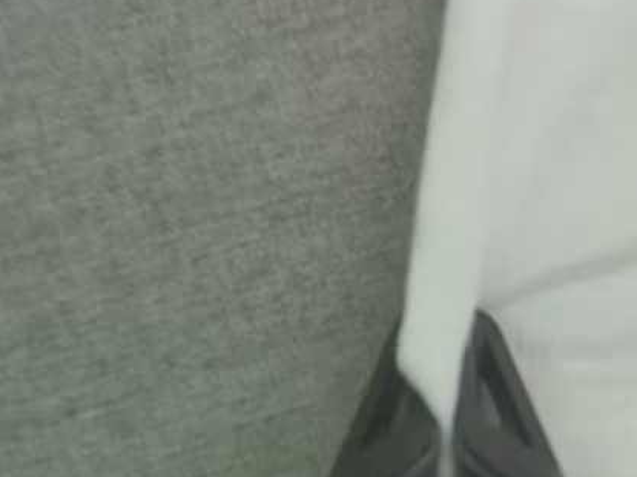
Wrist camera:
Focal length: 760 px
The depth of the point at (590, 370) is 10 centimetres.
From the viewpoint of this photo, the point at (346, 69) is 10 centimetres away.
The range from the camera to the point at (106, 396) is 10 centimetres.
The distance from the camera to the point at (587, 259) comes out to 10 centimetres.
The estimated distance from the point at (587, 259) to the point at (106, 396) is 6 centimetres.
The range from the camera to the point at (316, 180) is 10 centimetres.
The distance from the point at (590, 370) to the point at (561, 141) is 3 centimetres.
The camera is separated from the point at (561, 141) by 10 centimetres.
